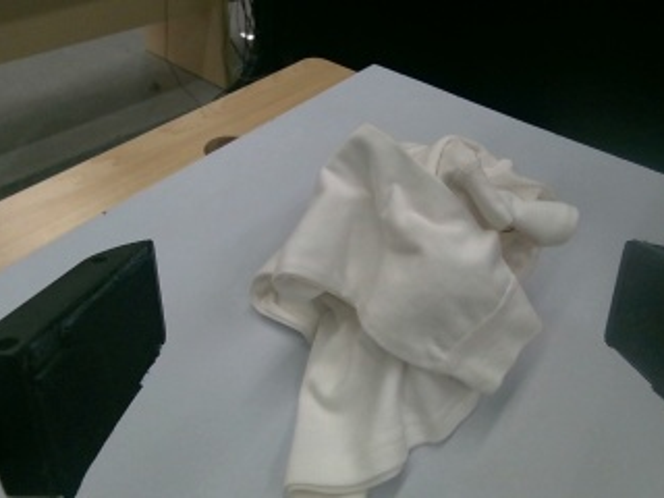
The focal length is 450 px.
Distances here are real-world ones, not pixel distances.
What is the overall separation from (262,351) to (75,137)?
166.4 centimetres

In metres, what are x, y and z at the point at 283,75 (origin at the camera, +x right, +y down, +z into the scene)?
(-0.065, -0.232, 0.603)

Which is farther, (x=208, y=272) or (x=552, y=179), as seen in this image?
(x=552, y=179)

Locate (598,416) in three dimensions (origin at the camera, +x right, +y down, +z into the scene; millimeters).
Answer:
(164, 103, 273)

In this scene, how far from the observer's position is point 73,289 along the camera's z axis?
6.8cm

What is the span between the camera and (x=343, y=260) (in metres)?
0.26

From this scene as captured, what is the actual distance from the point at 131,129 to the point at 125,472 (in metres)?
1.68

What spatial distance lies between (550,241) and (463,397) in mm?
103

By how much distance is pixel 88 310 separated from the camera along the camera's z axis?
66mm

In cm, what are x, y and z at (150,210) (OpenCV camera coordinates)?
(-15.1, -3.2, 37.6)

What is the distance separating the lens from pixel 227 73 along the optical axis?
1.88 meters

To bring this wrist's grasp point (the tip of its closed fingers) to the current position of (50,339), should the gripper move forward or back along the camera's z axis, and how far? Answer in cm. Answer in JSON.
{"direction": "back", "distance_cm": 5.3}

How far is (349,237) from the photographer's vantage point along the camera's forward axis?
0.861 ft

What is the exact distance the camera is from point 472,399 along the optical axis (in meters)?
0.27

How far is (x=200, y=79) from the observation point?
1.96m

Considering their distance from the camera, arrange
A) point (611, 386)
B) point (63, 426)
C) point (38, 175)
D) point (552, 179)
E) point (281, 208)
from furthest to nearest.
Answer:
point (38, 175)
point (552, 179)
point (281, 208)
point (611, 386)
point (63, 426)

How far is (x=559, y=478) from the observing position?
246mm

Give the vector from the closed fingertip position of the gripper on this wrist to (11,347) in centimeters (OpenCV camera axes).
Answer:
(-5.1, 1.0, -5.5)

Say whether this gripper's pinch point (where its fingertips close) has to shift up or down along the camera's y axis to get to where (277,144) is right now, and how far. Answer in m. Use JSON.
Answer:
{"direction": "up", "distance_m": 0.107}

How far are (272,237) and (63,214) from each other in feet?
0.63

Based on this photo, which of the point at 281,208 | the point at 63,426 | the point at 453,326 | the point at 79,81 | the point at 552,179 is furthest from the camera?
the point at 79,81

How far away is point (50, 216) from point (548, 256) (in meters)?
0.42

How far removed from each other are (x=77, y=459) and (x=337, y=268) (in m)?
0.20

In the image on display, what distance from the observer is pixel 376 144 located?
252 millimetres

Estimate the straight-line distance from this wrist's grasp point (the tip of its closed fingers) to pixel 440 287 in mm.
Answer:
126

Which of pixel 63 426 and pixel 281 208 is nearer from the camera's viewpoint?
pixel 63 426
